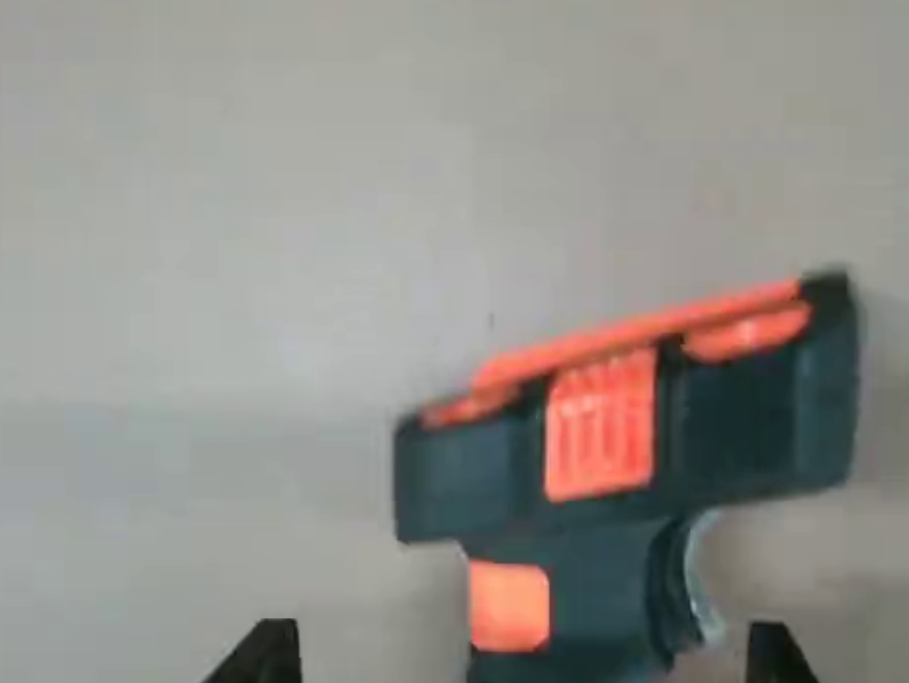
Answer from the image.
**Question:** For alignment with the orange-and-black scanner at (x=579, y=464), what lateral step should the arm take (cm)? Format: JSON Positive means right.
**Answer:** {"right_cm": 1.0}

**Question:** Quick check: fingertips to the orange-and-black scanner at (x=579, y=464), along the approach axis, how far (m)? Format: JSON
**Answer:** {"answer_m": 0.009}

